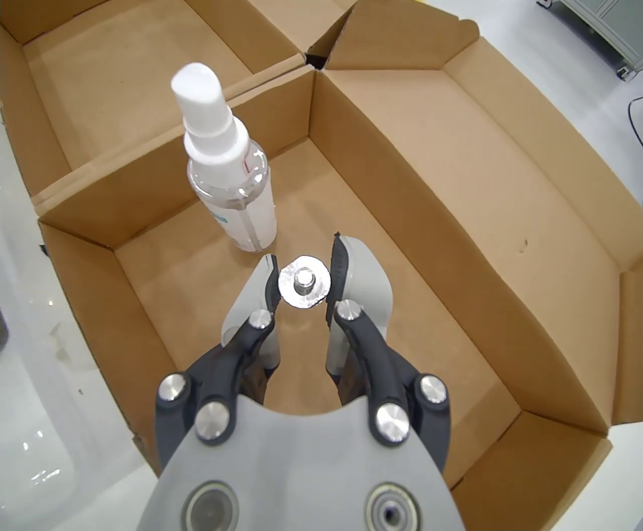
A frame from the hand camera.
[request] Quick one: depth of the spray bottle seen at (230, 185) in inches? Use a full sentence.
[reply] The distance between the camera and the spray bottle seen at (230, 185) comes out to 4.3 inches.
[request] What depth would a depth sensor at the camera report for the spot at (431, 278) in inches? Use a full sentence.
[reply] The spot at (431, 278) lies at roughly 7.8 inches from the camera.
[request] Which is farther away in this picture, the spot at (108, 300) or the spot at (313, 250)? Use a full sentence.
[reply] As for the spot at (108, 300) and the spot at (313, 250), the farther away is the spot at (313, 250).
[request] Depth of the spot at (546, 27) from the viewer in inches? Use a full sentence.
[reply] The spot at (546, 27) has a depth from the camera of 52.5 inches.
